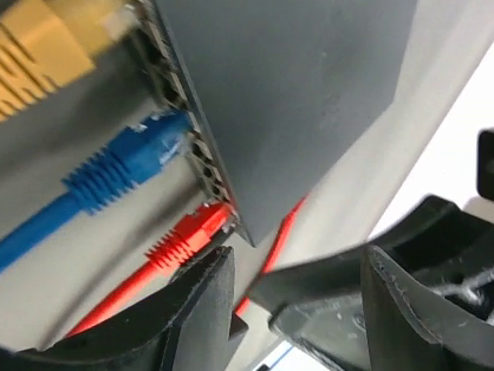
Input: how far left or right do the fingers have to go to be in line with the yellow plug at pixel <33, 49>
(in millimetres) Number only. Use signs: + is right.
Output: -44
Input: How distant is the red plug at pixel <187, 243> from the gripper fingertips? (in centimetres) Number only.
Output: 4.3
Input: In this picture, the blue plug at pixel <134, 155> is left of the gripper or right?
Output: left
